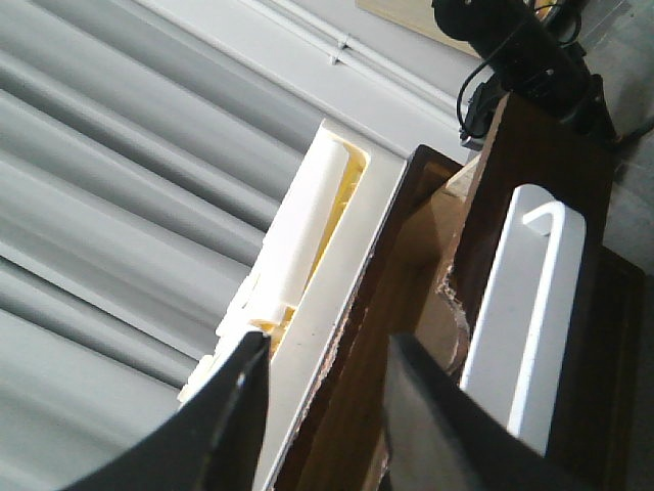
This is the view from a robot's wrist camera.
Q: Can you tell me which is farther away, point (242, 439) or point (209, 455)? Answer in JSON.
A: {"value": "point (242, 439)"}
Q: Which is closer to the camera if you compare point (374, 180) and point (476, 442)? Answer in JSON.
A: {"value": "point (476, 442)"}
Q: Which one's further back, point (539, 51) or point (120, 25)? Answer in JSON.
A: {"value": "point (120, 25)"}
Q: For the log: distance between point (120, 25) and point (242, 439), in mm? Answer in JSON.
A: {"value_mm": 1199}
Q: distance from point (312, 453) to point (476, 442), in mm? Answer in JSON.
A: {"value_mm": 223}
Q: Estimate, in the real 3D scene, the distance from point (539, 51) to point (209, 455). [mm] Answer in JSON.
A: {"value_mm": 470}
